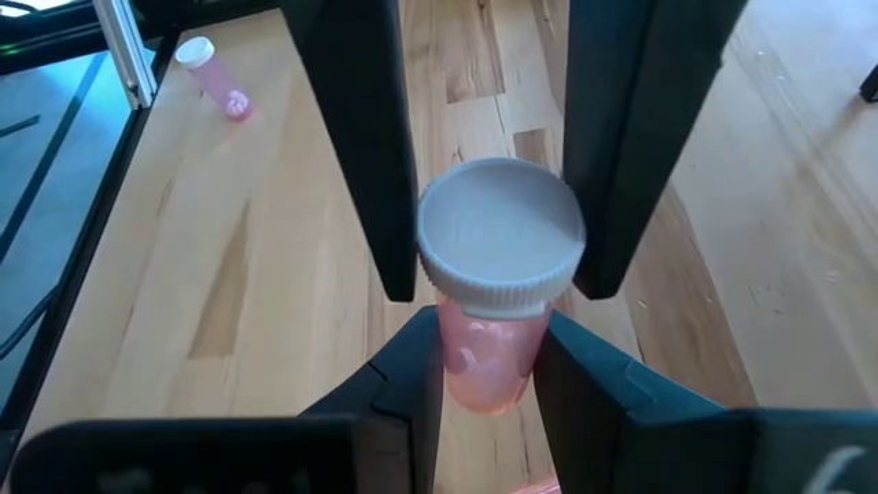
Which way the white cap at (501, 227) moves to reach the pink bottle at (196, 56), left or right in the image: left.
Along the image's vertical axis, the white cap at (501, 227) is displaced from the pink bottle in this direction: down.
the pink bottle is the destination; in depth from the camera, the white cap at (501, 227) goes farther
